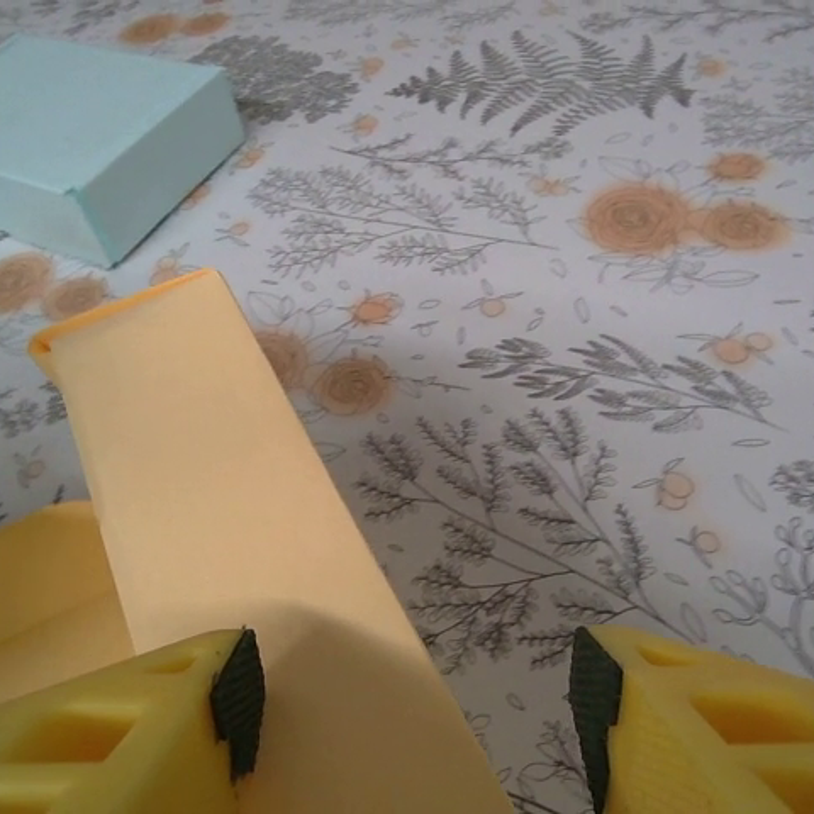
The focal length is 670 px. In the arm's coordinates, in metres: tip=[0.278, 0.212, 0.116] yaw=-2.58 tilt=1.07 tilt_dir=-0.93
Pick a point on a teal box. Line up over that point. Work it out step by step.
Teal box: at (68, 144)
Spot straight below the gripper: (421, 664)
Offset right in the picture ≈ -0.162 m
Offset up in the picture ≈ 0.249 m
Picture right, in the arm's axes = (cos(yaw), sin(yaw)) = (cos(-2.58), sin(-2.58)) = (-0.846, -0.533)
Picture up, in the arm's axes = (-sin(yaw), cos(yaw)) = (0.533, -0.846)
Move = offset right · picture right + offset up · picture up = -0.162 · (-0.846, -0.533) + 0.249 · (0.533, -0.846) = (0.270, -0.124) m
New position = tip + move = (0.278, 0.212) + (0.270, -0.124) = (0.548, 0.088) m
Distance to move = √(0.270² + (-0.124)²) = 0.297 m
Lined up to begin with (within 0.02 m)? 0.297 ≥ 0.02, so no
